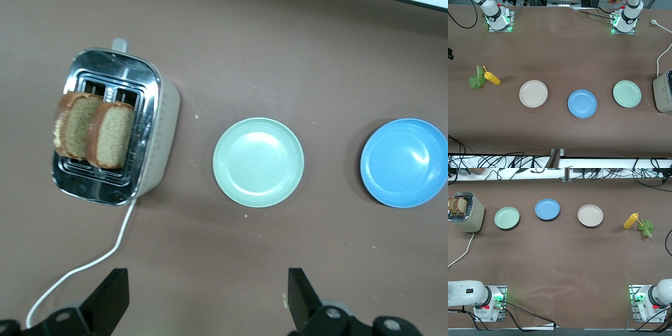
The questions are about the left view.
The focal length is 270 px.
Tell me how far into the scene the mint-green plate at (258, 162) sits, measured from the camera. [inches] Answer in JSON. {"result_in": 24}
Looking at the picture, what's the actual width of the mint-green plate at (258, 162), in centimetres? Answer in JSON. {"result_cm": 20}
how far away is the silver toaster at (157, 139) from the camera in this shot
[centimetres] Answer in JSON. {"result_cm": 47}
